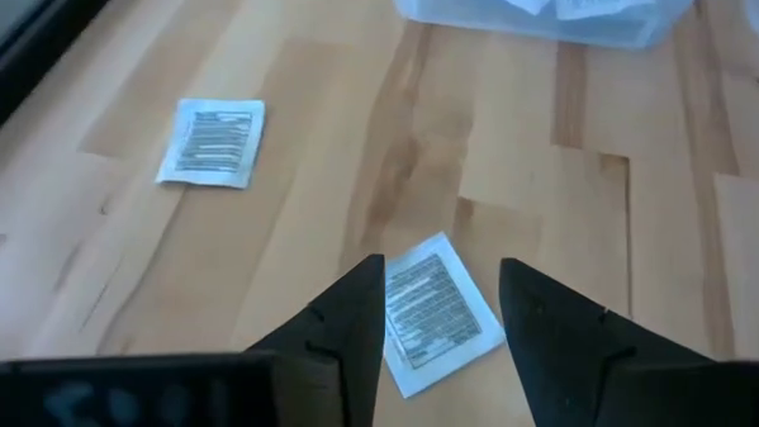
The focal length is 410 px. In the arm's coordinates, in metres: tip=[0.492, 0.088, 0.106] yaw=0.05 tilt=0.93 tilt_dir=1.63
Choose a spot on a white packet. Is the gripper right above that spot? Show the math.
White packet: at (212, 150)
Spot straight below the gripper: (437, 350)
Error right in the image ≈ -0.122 m
Error up in the image ≈ 0.106 m
Image right, in the arm's axes = (cos(yaw), sin(yaw)) = (cos(0.05), sin(0.05)) = (0.999, 0.050)
Image up, in the arm's axes = (-sin(yaw), cos(yaw)) = (-0.050, 0.999)
Move = error right · image right + error up · image up = -0.122 · (0.999, 0.050) + 0.106 · (-0.050, 0.999) = (-0.127, 0.100) m
New position = tip + move = (0.492, 0.088) + (-0.127, 0.100) = (0.365, 0.188) m
Length of the move = √((-0.127)² + 0.100²) = 0.162 m
Lined up (within 0.02 m)? 0.162 ≥ 0.02, so no
